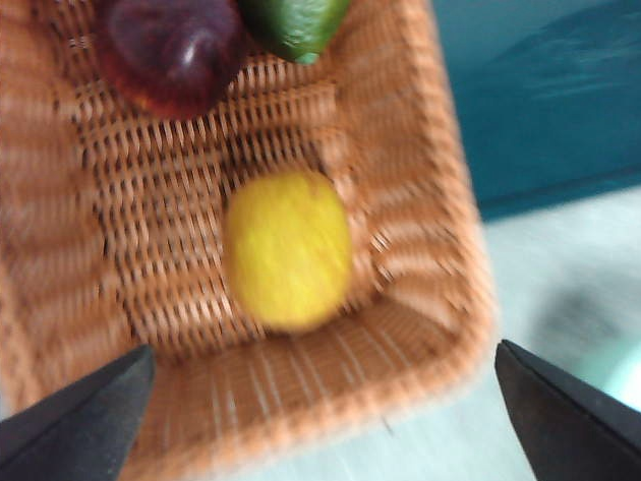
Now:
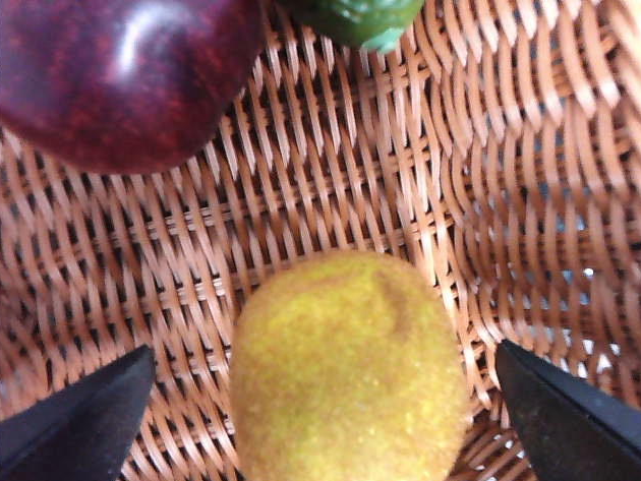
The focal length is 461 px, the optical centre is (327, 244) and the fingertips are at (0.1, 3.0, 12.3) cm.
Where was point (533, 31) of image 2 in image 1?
[386, 57]
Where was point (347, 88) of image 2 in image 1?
[291, 90]
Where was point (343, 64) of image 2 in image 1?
[288, 76]
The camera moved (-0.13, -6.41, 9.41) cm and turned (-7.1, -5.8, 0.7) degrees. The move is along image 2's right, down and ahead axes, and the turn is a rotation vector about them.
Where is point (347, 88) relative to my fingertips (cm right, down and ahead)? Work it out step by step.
Match in image 1: (291, 90)
Lens distortion: small
Corrected for the turn = (291, 90) rotated by (7.1, 5.8, -0.7) degrees = (335, 24)
Parallax in y = 24 − 88 = -64 px
Pixels from centre = 24 − 244 = -220 px
Depth = (focal length × move down − pixels from centre × move ahead) ÷ parallax = (461 × (-6.41) − (-220) × 9.41) ÷ (-64) = (-2955.01 − (-2070.2)) ÷ (-64) = -884.81 ÷ (-64) = 13.8 cm
Right of the camera = (x − centre x) × depth ÷ focal length = (347 − 327) × 13.8 ÷ 461 = 0.6 cm
Down from the camera = (y − centre y) × depth ÷ focal length = (88 − 244) × 13.8 ÷ 461 = -4.7 cm
Offset = (right, down, depth) − fingertips = (0.6, -4.7, 13.8) − (0.1, 3.0, 12.3) = (0.5, -7.7, 1.5) cm
Between the fingers? no
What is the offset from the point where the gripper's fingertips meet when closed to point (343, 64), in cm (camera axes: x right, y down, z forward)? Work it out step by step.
Match in image 1: (288, 76)
Lens distortion: small
Corrected for the turn = (288, 76) rotated by (7.1, 5.8, -0.7) degrees = (331, 9)
Parallax in y = 9 − 64 = -55 px
Pixels from centre = 9 − 244 = -235 px
Depth = (focal length × move down − pixels from centre × move ahead) ÷ parallax = (461 × (-6.41) − (-235) × 9.41) ÷ (-55) = (-2955.01 − (-2211.35)) ÷ (-55) = -743.66 ÷ (-55) = 13.5 cm
Right of the camera = (x − centre x) × depth ÷ focal length = (343 − 327) × 13.5 ÷ 461 = 0.5 cm
Down from the camera = (y − centre y) × depth ÷ focal length = (64 − 244) × 13.5 ÷ 461 = -5.3 cm
Offset = (right, down, depth) − fingertips = (0.5, -5.3, 13.5) − (0.1, 3.0, 12.3) = (0.4, -8.3, 1.2) cm
Between the fingers? no
